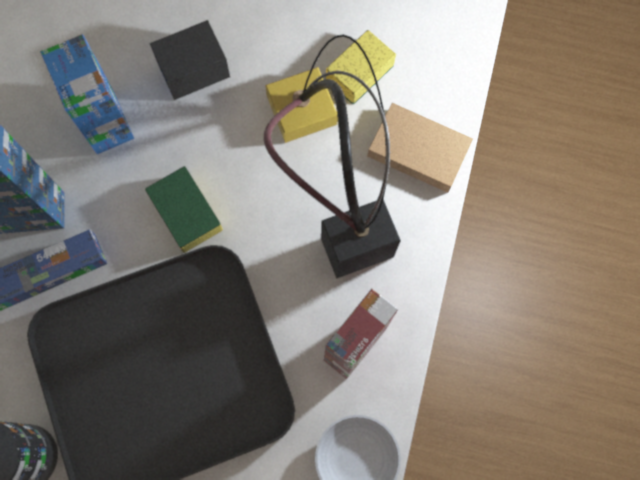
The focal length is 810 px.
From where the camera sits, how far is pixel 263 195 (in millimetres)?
1197

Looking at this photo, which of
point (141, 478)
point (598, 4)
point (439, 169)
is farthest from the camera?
point (598, 4)

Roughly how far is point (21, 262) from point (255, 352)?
1.147 feet

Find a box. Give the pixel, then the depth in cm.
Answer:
[359,333], 97.2 cm

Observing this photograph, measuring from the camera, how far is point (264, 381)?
1.126 metres

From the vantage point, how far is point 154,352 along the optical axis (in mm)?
1134

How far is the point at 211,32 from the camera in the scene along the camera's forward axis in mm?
1194

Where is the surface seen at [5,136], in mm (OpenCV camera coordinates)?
(-373, -123, 963)

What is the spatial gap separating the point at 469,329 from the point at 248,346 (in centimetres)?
77.6

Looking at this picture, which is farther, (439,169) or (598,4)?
(598,4)

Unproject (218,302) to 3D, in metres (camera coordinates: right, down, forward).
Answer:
(-0.144, 0.089, 1.153)

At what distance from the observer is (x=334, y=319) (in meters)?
1.152

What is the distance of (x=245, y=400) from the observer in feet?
3.671

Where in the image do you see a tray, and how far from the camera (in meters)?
(161, 371), 1.128 meters

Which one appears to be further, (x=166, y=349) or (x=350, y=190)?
(x=166, y=349)

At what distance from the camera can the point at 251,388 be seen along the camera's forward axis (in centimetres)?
112.3

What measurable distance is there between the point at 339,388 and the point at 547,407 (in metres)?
0.783

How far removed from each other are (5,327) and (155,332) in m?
0.212

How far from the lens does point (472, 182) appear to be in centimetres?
186.9
